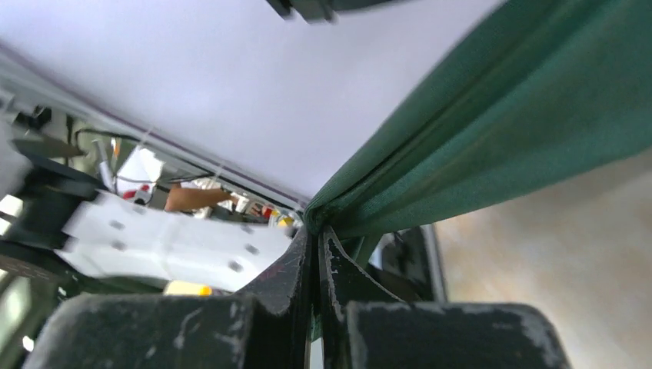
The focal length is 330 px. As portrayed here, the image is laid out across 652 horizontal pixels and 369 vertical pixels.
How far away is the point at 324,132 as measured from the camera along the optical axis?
0.584 metres

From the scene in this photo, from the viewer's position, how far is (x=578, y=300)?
22.0 centimetres

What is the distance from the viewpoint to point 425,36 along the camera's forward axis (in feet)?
1.475

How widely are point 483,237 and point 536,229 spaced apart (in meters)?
0.050

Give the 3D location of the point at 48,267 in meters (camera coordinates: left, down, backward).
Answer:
(0.231, 0.068, -0.274)

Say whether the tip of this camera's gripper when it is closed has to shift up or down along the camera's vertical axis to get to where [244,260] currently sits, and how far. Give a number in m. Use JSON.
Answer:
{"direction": "down", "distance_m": 0.040}

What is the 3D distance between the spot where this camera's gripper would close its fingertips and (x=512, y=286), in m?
0.201

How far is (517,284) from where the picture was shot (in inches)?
10.27

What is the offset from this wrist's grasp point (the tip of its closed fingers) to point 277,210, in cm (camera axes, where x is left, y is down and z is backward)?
(10.0, 3.0, -56.7)

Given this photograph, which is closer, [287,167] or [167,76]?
[167,76]

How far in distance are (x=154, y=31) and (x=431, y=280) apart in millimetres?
488

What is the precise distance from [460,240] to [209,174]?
1.578 ft

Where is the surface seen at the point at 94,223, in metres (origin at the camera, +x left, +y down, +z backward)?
(0.199, 0.031, -0.282)

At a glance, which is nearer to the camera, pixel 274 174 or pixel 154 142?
pixel 154 142

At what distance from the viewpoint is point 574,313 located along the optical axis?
219mm

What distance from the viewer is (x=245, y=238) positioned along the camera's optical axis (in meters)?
0.288

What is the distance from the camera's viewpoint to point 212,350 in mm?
30

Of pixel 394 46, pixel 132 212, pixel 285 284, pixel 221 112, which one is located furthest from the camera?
pixel 221 112

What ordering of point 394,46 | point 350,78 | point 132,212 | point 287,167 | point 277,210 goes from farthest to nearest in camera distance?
1. point 277,210
2. point 287,167
3. point 350,78
4. point 394,46
5. point 132,212

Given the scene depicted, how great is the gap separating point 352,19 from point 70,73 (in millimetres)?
453

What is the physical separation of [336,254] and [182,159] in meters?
0.586

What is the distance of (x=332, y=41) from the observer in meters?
0.463

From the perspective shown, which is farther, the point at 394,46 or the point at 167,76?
the point at 167,76

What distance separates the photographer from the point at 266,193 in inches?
27.13

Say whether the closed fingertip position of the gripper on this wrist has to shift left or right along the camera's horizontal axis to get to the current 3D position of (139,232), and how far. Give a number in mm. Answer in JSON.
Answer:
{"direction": "left", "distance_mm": 155}

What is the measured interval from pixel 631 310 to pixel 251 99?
1.665 feet

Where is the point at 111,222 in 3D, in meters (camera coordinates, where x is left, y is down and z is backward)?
(0.186, 0.031, -0.285)
